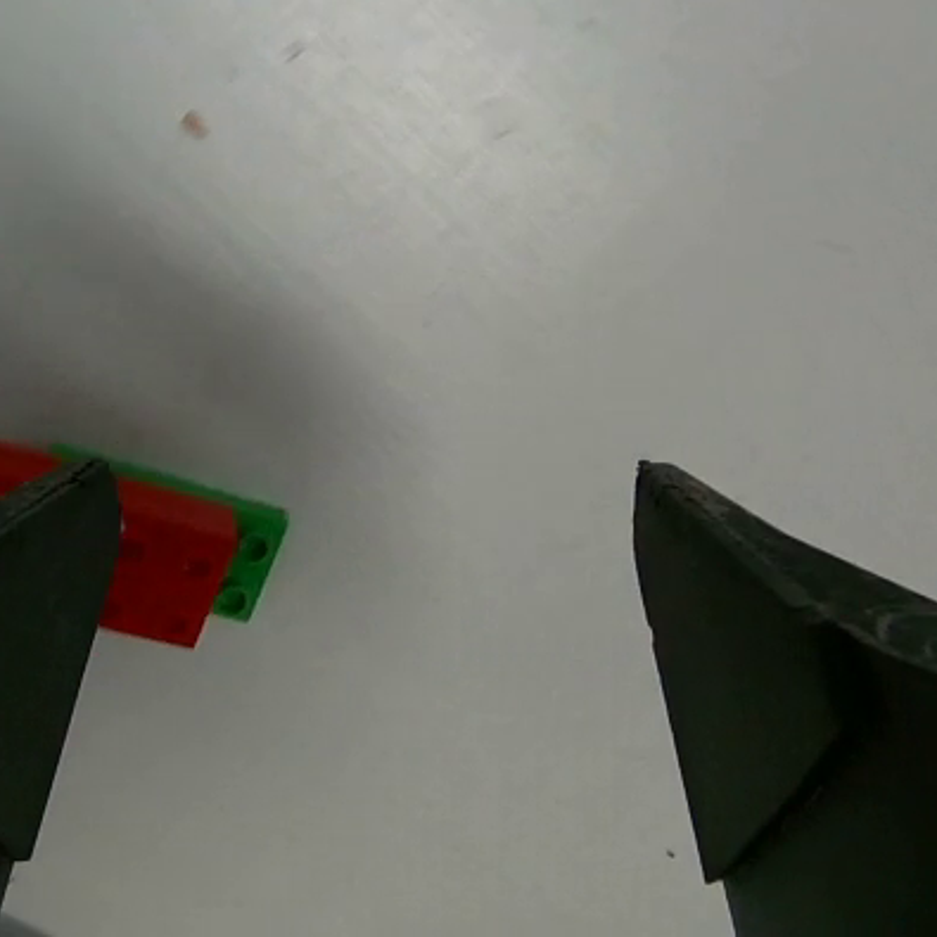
The TCP must translate sideways to align with the red lego seen at [176, 556], by 49 mm left.
With the gripper as reference, the green lego seen at [262, 523] sits to the left.
The axial distance from the jaws to the green lego seen at [262, 523] is 44 mm.
The approach depth from the fingertips to the red lego seen at [176, 556] is about 25 mm.
